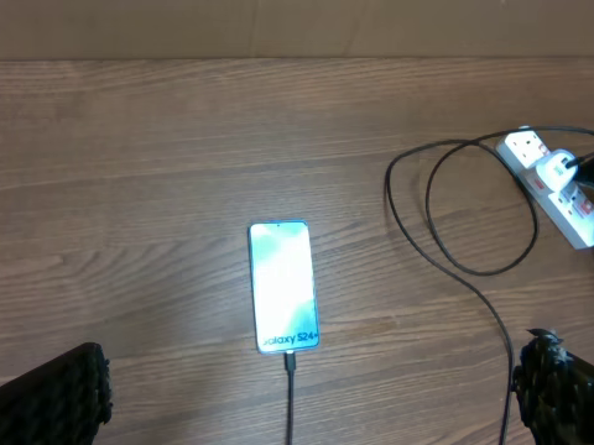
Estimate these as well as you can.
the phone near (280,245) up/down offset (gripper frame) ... 6.9 in down.
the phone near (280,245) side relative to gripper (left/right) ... Left.
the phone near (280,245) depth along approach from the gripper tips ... 14.6 in.
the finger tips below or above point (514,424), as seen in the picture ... Above.
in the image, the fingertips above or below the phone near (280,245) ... Below.
